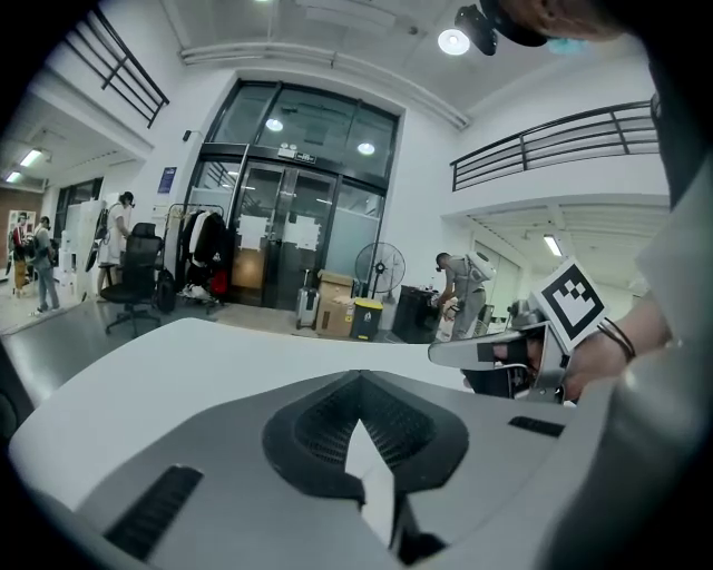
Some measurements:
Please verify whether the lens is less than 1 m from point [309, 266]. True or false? False
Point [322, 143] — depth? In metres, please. Around 2.541 m.
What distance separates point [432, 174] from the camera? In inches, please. Close to 112.3 in.
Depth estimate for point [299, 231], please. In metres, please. It's roughly 2.687 m from the lens.
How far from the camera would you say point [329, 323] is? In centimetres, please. 222.2 cm or so.
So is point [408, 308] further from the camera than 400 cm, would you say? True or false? False
